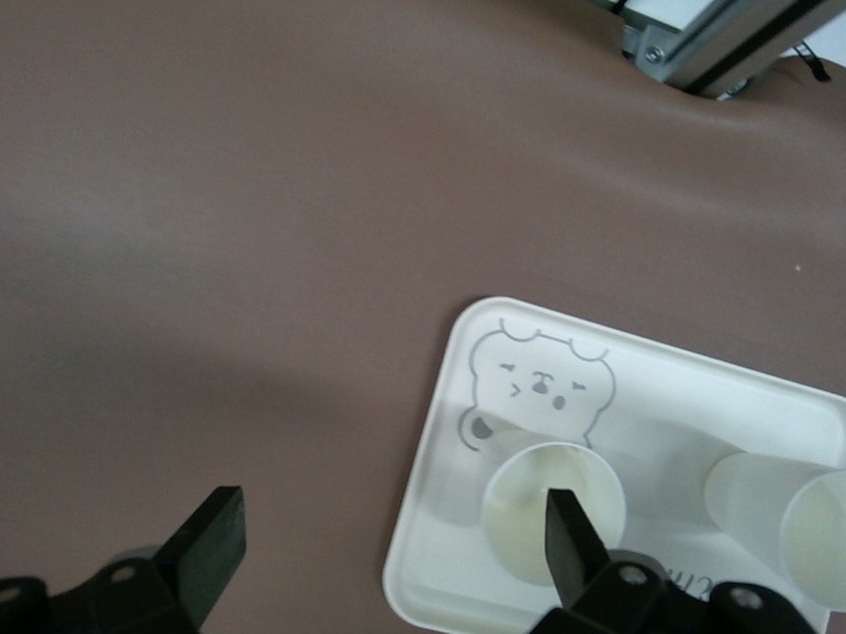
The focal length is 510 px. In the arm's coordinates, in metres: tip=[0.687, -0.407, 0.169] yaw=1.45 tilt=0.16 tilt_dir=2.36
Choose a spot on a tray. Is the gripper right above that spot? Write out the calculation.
Tray: at (662, 410)
Going straight down, the gripper lands at: (386, 427)
Gap right in the picture ≈ 0.190 m
Gap up in the picture ≈ 0.005 m
Picture right, in the arm's axes = (cos(yaw), sin(yaw)) = (cos(1.45), sin(1.45)) = (0.121, 0.993)
Picture up, in the arm's axes = (-sin(yaw), cos(yaw)) = (-0.993, 0.121)
Move = gap right * picture right + gap up * picture up = 0.190 * (0.121, 0.993) + 0.005 * (-0.993, 0.121) = (0.018, 0.189) m
New position = tip + move = (0.687, -0.407) + (0.018, 0.189) = (0.705, -0.218) m
Length of the move = sqrt(0.018^2 + 0.189^2) = 0.190 m
Lined up (within 0.02 m)? 0.190 >= 0.02, so no
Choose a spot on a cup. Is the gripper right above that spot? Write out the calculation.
Cup: at (780, 505)
Going straight down, the gripper lands at: (386, 427)
Gap right in the picture ≈ 0.217 m
Gap up in the picture ≈ -0.039 m
Picture right, in the arm's axes = (cos(yaw), sin(yaw)) = (cos(1.45), sin(1.45)) = (0.121, 0.993)
Picture up, in the arm's axes = (-sin(yaw), cos(yaw)) = (-0.993, 0.121)
Move = gap right * picture right + gap up * picture up = 0.217 * (0.121, 0.993) + (-0.039) * (-0.993, 0.121) = (0.065, 0.211) m
New position = tip + move = (0.687, -0.407) + (0.065, 0.211) = (0.752, -0.196) m
Length of the move = sqrt(0.065^2 + 0.211^2) = 0.221 m
Lined up (within 0.02 m)? 0.221 >= 0.02, so no
